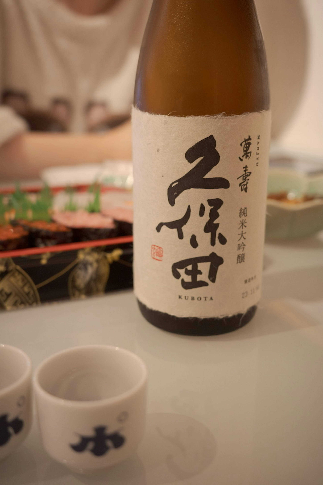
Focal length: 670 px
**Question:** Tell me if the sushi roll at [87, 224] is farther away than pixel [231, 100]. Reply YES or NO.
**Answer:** YES.

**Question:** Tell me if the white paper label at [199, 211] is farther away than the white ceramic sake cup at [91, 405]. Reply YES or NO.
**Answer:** YES.

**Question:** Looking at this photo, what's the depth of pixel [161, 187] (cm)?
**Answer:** 38.3 centimeters.

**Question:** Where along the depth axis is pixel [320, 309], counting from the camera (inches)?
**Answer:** 17.7 inches.

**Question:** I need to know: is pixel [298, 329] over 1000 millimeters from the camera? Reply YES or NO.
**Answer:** NO.

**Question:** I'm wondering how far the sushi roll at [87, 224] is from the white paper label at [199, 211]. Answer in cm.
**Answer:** 13.4 centimeters.

